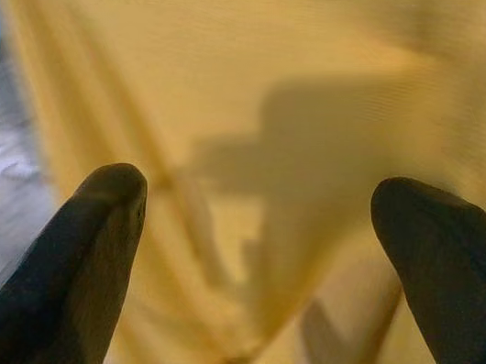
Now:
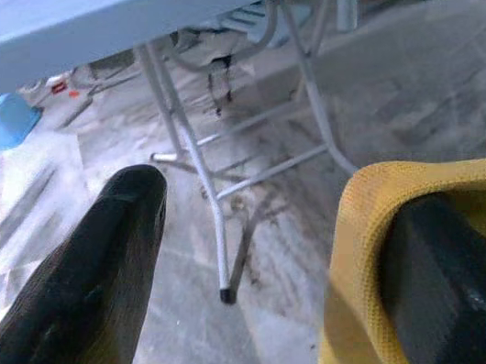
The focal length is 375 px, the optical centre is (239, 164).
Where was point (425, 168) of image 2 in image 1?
moved
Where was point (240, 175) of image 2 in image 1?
hidden
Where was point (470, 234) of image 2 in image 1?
on the gripper
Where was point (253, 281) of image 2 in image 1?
hidden
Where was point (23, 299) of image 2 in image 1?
on the gripper
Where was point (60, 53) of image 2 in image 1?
out of view
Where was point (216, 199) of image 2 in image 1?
hidden
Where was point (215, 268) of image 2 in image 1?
hidden
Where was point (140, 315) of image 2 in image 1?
on the gripper
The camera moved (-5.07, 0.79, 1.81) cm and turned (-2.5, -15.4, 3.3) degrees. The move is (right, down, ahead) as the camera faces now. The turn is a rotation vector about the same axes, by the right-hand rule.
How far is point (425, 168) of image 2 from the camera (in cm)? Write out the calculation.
Same point in image 1: it moved, so can't triangulate
Depth by eye: about 8.5 cm
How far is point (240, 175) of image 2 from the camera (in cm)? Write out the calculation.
Same point in image 1: hidden, so can't triangulate
Depth by eye: about 114.0 cm
